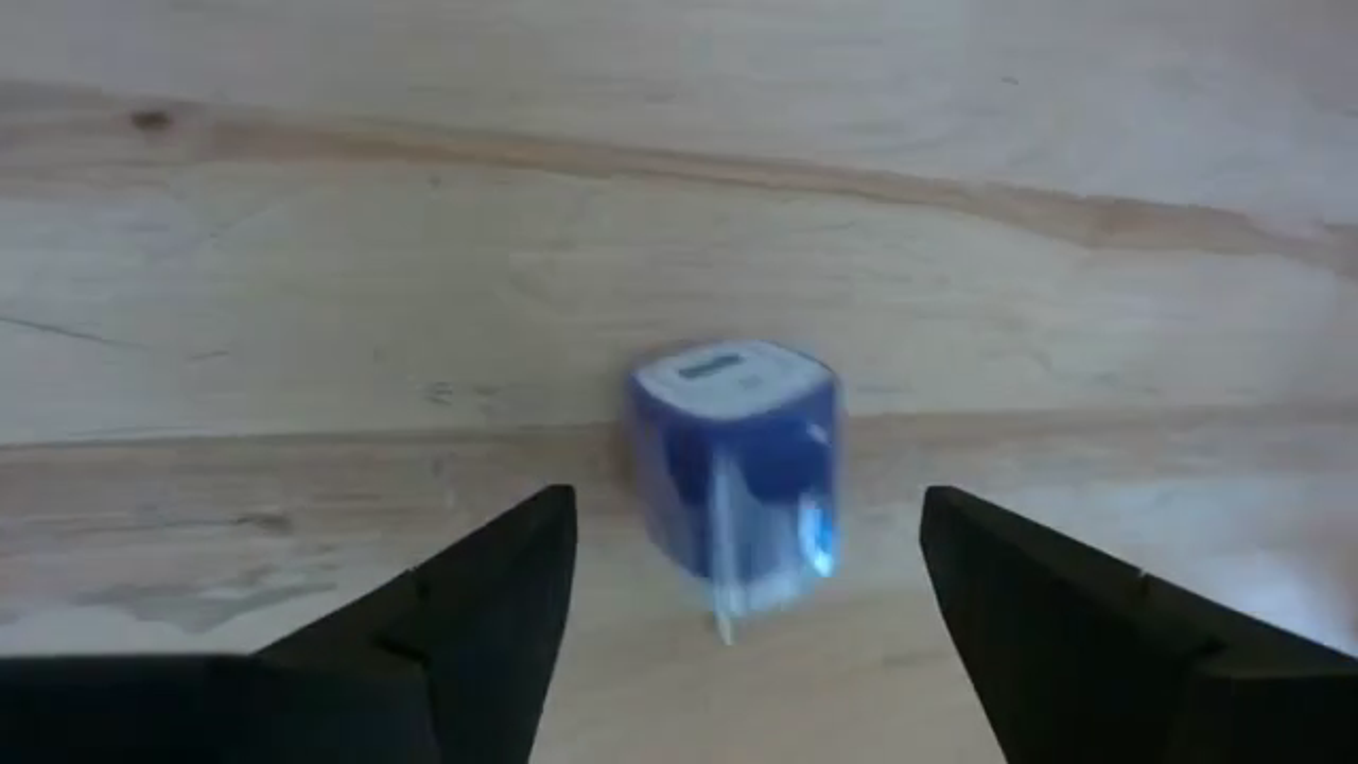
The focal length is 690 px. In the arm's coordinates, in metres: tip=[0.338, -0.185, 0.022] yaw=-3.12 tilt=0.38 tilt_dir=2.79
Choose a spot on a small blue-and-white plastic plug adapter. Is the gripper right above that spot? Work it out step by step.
Small blue-and-white plastic plug adapter: at (737, 493)
Spot straight below the gripper: (748, 509)
Error right in the picture ≈ -0.005 m
Error up in the picture ≈ 0.009 m
Picture right, in the arm's axes = (cos(yaw), sin(yaw)) = (cos(-3.12), sin(-3.12)) = (-1.000, -0.022)
Picture up, in the arm's axes = (-sin(yaw), cos(yaw)) = (0.022, -1.000)
Move = error right × picture right + error up × picture up = -0.005 × (-1.000, -0.022) + 0.009 × (0.022, -1.000) = (0.005, -0.009) m
Goal = tip + move = (0.338, -0.185) + (0.005, -0.009) = (0.343, -0.194) m
Distance to move = √(0.005² + (-0.009)²) = 0.010 m
Lined up (within 0.02 m)? 0.010 < 0.02, so yes
